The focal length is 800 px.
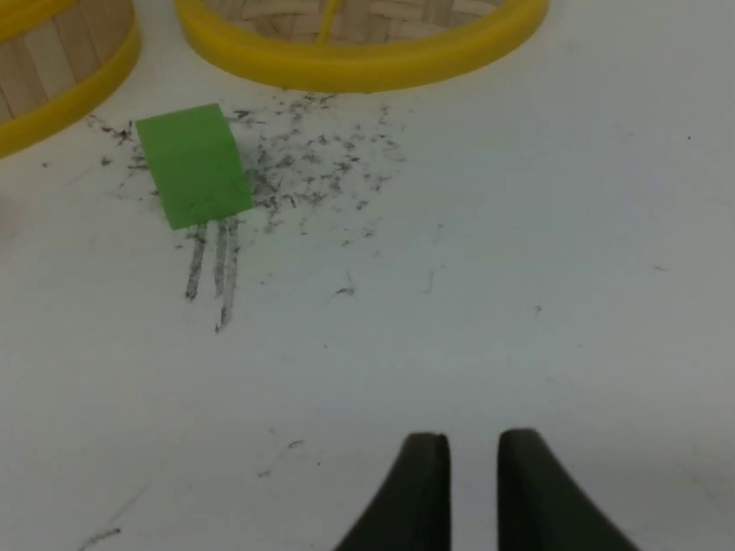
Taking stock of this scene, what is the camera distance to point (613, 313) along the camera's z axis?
28.9cm

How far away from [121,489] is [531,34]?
326 mm

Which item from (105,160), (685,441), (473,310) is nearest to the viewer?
(685,441)

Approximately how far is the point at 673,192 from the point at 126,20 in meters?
0.302

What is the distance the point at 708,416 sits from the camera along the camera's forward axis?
0.824 ft

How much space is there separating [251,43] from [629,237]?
22.4 centimetres

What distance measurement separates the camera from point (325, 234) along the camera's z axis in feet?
1.108

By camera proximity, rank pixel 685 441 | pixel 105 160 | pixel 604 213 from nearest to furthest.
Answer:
pixel 685 441 < pixel 604 213 < pixel 105 160

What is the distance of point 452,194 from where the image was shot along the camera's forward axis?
0.350 m

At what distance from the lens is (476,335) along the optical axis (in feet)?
0.943

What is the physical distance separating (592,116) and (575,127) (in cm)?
1.3

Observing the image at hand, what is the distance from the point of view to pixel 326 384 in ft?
0.910

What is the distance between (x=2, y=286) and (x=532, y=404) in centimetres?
21.1

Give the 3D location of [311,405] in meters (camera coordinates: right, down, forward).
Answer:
(-0.019, 0.044, 0.271)

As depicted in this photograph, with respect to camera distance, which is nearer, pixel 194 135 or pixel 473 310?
pixel 473 310

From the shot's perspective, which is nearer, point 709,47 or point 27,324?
point 27,324

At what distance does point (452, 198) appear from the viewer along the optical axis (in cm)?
34.8

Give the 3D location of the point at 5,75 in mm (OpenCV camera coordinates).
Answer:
(-162, -90, 382)

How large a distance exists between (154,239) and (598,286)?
182 millimetres

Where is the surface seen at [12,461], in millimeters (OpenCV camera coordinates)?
(-112, 59, 267)

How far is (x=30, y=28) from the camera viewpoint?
38.0 cm

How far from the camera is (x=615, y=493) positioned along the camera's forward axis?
0.770 feet
